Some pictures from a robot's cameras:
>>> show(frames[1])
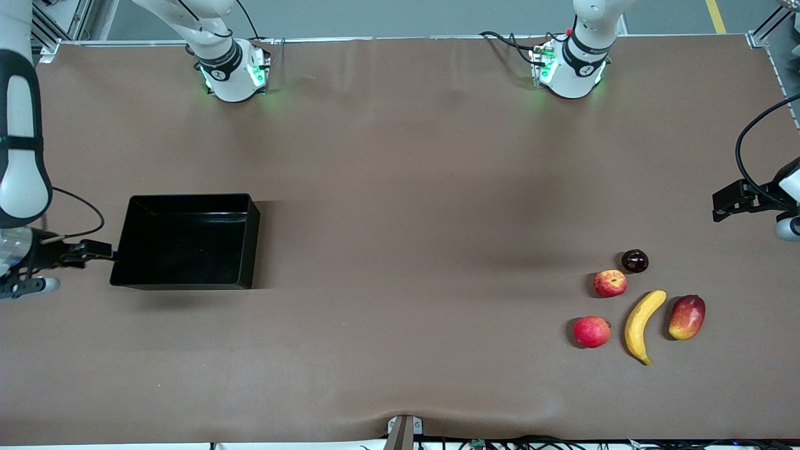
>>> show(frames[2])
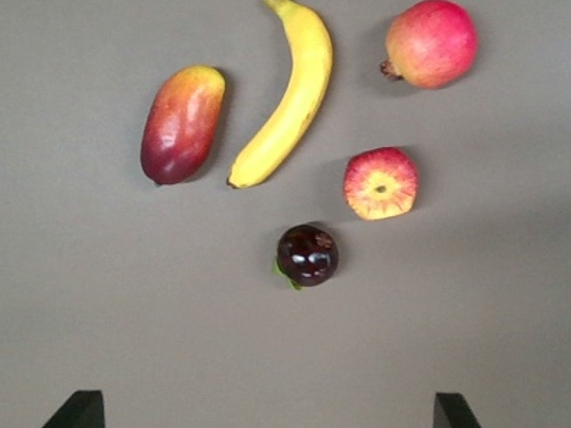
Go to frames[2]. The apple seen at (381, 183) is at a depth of 49 cm.
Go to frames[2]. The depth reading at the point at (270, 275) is 59 cm.
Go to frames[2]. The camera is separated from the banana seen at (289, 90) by 52 cm.
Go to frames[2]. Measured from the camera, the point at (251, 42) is 56 cm away.
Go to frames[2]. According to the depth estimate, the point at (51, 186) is 61 cm from the camera.
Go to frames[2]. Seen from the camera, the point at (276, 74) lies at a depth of 56 cm.
